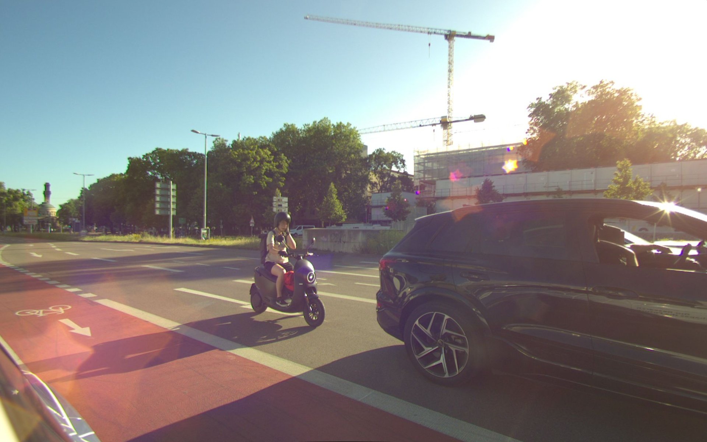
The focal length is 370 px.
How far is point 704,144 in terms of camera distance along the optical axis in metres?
50.4

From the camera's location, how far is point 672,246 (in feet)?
12.1

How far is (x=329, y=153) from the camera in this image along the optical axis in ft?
258

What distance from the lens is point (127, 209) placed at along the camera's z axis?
77.3 m

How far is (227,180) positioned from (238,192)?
121 inches

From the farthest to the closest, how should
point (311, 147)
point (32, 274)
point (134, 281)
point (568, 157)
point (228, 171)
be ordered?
point (311, 147)
point (228, 171)
point (568, 157)
point (32, 274)
point (134, 281)

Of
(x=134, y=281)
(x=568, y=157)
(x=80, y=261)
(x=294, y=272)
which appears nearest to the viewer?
(x=294, y=272)

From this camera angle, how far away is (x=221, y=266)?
44.3 feet

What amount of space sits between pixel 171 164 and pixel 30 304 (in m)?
74.3

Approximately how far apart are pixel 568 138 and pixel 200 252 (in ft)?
169

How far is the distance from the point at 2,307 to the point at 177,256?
11.2 metres

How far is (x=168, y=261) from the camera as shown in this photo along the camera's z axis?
620 inches

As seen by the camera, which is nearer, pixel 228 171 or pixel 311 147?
pixel 228 171

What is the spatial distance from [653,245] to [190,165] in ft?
275

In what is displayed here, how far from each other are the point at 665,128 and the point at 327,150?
54.8m

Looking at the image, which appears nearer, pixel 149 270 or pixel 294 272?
pixel 294 272

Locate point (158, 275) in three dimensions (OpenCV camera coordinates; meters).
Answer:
(-5.75, 1.65, 11.15)

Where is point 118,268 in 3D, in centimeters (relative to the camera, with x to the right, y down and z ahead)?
(-841, 173, 1345)

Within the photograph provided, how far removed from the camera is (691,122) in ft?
178

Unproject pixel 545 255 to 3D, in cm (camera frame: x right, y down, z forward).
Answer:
(155, 27, 287)

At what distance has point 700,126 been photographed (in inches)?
2172

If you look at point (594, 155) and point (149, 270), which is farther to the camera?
point (594, 155)

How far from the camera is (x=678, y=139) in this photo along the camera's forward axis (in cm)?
5307
